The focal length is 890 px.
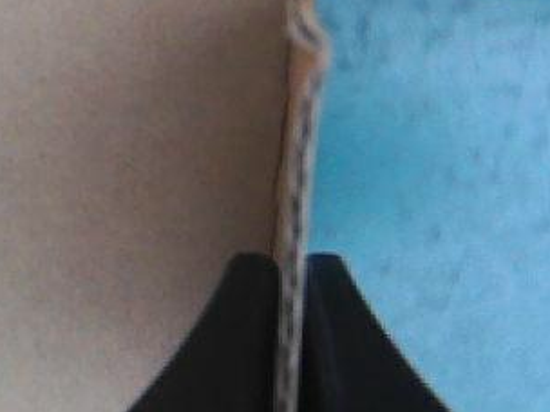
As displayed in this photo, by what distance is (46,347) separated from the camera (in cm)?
17.9

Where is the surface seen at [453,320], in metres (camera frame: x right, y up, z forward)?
(0.035, -0.022, 0.180)

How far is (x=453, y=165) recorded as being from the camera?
171 millimetres

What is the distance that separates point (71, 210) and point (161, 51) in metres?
0.035

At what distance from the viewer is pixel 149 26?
0.162m

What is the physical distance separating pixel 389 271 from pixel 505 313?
2.5cm

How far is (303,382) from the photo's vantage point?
103mm

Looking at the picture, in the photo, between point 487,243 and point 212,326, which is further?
point 487,243

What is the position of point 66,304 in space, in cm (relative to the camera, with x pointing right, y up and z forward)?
(-4.0, -1.9, 17.6)

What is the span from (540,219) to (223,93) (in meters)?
0.066

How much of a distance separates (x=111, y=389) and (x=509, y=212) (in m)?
0.085

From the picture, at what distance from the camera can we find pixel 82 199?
17.1 cm

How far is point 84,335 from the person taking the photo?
0.584ft

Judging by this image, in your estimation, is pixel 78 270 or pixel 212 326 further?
pixel 78 270

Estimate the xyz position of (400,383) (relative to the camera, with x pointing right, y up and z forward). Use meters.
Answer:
(0.012, -0.017, 0.089)

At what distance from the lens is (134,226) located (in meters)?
0.173

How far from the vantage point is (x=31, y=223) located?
17.1cm

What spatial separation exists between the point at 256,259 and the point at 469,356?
0.263 feet

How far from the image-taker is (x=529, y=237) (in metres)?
0.177

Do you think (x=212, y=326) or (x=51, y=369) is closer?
(x=212, y=326)
